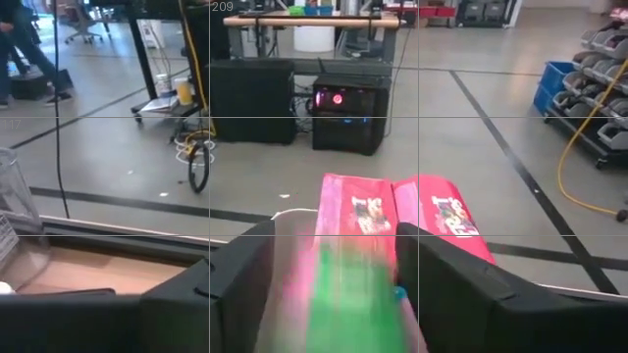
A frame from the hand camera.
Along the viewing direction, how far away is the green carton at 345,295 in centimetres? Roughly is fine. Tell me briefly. Roughly 12 cm.
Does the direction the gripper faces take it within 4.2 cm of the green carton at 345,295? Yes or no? yes
